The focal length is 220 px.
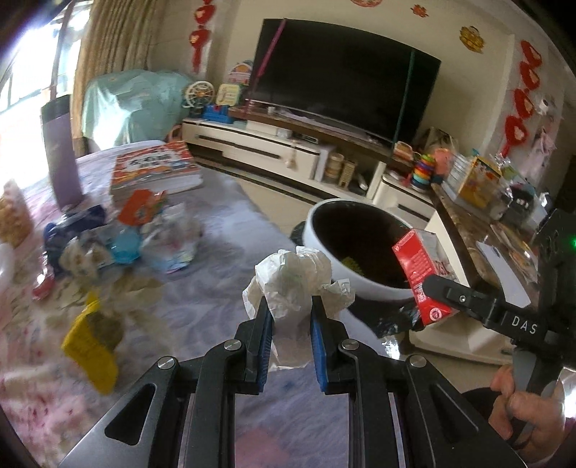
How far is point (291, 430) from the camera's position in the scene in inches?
5.05

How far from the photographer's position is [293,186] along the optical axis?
1.41 m

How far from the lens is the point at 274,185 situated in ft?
4.60

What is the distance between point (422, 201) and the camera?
1129mm

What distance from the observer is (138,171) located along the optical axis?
29.7 centimetres

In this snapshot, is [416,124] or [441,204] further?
[416,124]

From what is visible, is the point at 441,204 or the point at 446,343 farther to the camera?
the point at 441,204

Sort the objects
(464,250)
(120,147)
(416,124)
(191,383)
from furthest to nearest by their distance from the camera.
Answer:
1. (416,124)
2. (464,250)
3. (120,147)
4. (191,383)

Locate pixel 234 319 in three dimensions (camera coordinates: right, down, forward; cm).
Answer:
(-5.1, 6.4, 18.9)

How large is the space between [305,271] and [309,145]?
1.32m

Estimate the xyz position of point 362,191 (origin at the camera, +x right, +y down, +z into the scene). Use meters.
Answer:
(0.457, -0.359, 1.338)

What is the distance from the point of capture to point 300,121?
1.22 metres

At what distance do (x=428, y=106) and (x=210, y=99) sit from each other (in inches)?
62.77

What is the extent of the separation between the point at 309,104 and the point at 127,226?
4.546 feet

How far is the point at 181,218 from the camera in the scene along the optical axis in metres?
0.22

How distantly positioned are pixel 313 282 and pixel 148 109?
170.7cm

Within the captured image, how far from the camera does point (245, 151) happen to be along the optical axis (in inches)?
53.85
